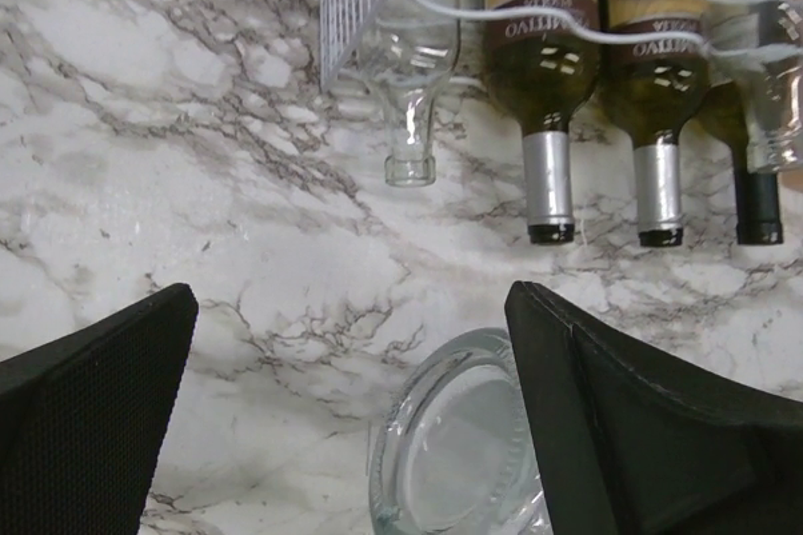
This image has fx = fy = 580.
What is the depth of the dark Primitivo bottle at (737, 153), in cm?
41.7
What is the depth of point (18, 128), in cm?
31.5
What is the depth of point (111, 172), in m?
0.328
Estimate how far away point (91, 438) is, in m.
0.094
